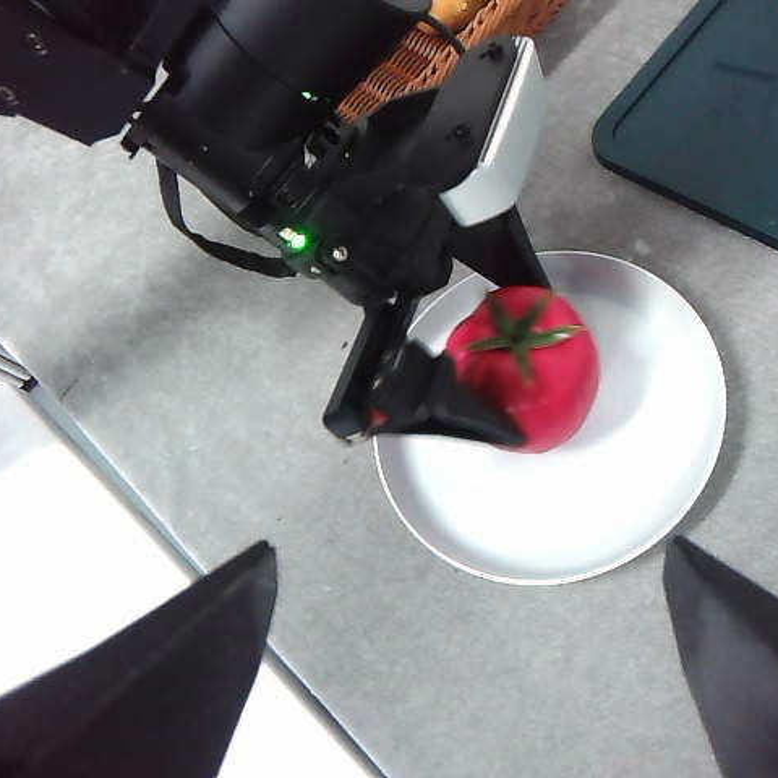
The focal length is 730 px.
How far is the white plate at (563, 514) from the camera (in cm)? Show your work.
True size ≈ 17.9 cm
Edges: (452, 563), (687, 303)
Apparent size = √((687 - 452)² + (563 - 303)²) = 350 px
Distance from the camera = focal length · true size / apparent size = 730 · 17.9 / 350 = 37.3 cm
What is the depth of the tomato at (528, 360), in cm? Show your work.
True size ≈ 7.5 cm
Edges: (482, 303), (581, 425)
Apparent size = √((581 - 482)² + (425 - 303)²) = 157 px
Distance from the camera = focal length · true size / apparent size = 730 · 7.5 / 157 = 34.9 cm
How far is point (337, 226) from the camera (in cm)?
26.5
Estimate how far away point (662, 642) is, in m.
0.332
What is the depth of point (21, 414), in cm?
51.5
